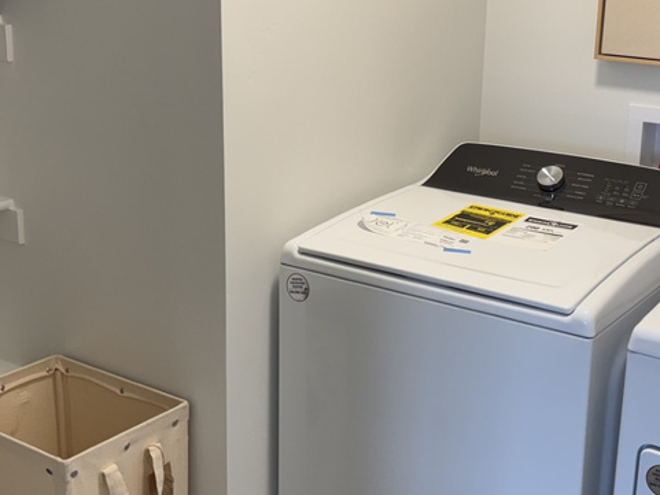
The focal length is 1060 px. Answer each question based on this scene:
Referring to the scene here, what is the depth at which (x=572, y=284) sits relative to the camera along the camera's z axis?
5.57 ft

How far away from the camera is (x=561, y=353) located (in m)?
1.64

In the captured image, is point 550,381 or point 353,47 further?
point 353,47

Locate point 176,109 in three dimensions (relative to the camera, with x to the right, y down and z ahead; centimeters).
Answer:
(-26, -24, 184)

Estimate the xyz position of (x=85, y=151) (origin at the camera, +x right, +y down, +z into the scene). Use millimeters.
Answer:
(-451, -180, 2001)

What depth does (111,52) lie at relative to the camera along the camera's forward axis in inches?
74.9

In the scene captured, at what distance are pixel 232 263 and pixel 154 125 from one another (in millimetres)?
279

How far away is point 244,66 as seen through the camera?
71.0 inches

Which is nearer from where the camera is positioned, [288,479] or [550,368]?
[550,368]

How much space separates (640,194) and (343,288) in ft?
2.15

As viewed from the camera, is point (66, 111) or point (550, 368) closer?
point (550, 368)

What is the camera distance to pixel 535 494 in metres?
1.72

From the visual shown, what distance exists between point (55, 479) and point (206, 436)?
0.97 feet

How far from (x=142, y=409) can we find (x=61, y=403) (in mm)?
234

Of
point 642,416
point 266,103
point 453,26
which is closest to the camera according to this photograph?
point 642,416

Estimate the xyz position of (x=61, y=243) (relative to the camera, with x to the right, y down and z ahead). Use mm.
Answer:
(-520, -10, 2108)

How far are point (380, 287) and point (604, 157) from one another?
29.7 inches

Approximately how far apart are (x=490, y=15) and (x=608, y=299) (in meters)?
0.99

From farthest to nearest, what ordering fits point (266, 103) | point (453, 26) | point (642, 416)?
point (453, 26), point (266, 103), point (642, 416)

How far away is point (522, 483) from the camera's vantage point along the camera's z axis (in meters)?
1.74

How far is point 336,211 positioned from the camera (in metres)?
2.11

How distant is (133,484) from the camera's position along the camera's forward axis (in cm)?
191

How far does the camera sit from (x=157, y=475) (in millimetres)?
1899
